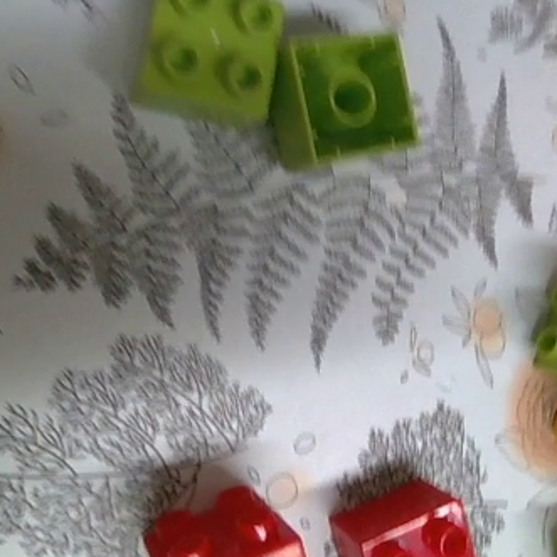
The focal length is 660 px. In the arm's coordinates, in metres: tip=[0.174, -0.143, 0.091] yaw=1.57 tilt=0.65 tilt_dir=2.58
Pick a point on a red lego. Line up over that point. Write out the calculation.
Red lego: pixel (403, 544)
Going straight down, the gripper lands at: (159, 376)
Error right in the image ≈ 0.059 m
Error up in the image ≈ -0.044 m
Image right, in the arm's axes = (cos(yaw), sin(yaw)) = (cos(1.57), sin(1.57)) = (0.001, 1.000)
Image up, in the arm's axes = (-sin(yaw), cos(yaw)) = (-1.000, 0.001)
Move = error right × image right + error up × image up = 0.059 × (0.001, 1.000) + (-0.044) × (-1.000, 0.001) = (0.044, 0.059) m
New position = tip + move = (0.174, -0.143) + (0.044, 0.059) = (0.218, -0.084) m
Distance to move = √(0.044² + 0.059²) = 0.074 m
Lined up already (within 0.02 m)? 0.074 ≥ 0.02, so no
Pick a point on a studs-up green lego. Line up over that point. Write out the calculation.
Studs-up green lego: pixel (216, 31)
Going straight down, the gripper lands at: (159, 376)
Error right in the image ≈ 0.009 m
Error up in the image ≈ 0.084 m
Image right, in the arm's axes = (cos(yaw), sin(yaw)) = (cos(1.57), sin(1.57)) = (0.001, 1.000)
Image up, in the arm's axes = (-sin(yaw), cos(yaw)) = (-1.000, 0.001)
Move = error right × image right + error up × image up = 0.009 × (0.001, 1.000) + 0.084 × (-1.000, 0.001) = (-0.084, 0.009) m
New position = tip + move = (0.174, -0.143) + (-0.084, 0.009) = (0.090, -0.134) m
Distance to move = √((-0.084)² + 0.009²) = 0.084 m
Lined up already (within 0.02 m)? 0.084 ≥ 0.02, so no
